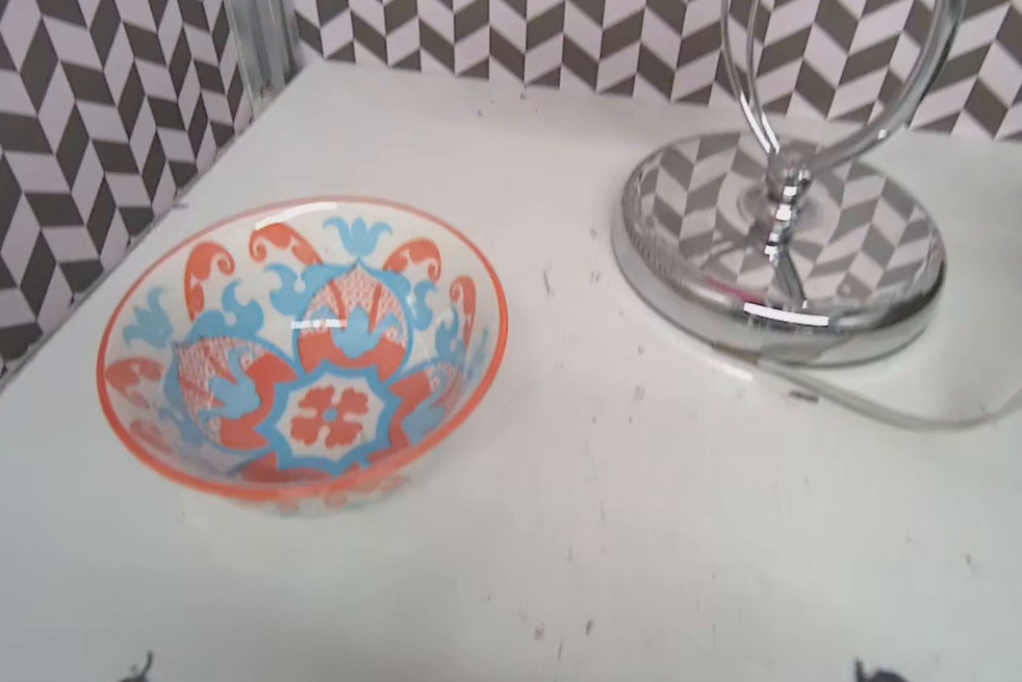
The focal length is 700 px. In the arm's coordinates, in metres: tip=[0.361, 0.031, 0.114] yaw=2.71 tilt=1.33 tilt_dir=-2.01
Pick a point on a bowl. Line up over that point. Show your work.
Bowl: at (303, 355)
Going straight down, the gripper lands: below the picture
Error right in the picture ~ -0.053 m
Error up in the picture ~ 0.145 m
Picture right, in the arm's axes = (cos(yaw), sin(yaw)) = (cos(2.71), sin(2.71)) = (-0.908, 0.418)
Picture up, in the arm's axes = (-sin(yaw), cos(yaw)) = (-0.418, -0.908)
Move = error right * picture right + error up * picture up = -0.053 * (-0.908, 0.418) + 0.145 * (-0.418, -0.908) = (-0.012, -0.154) m
Goal = tip + move = (0.361, 0.031) + (-0.012, -0.154) = (0.349, -0.123) m
Distance to move = sqrt((-0.012)**2 + (-0.154)**2) = 0.154 m
Lined up before moving (within 0.02 m)? 0.154 >= 0.02, so no
